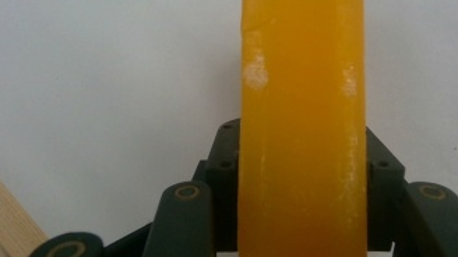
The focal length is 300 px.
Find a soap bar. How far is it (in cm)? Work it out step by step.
Pixel: (303, 125)
Opposite edges: (242, 125), (365, 125)
Size in the image = 365 - 242 = 123 px
Physical size ≈ 3.0 cm
Distance = focal length * physical size / size in the image = 300 * 3.0 / 123 = 7.3 cm
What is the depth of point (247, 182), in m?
0.07
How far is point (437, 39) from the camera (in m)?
0.14
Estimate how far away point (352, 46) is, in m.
0.07
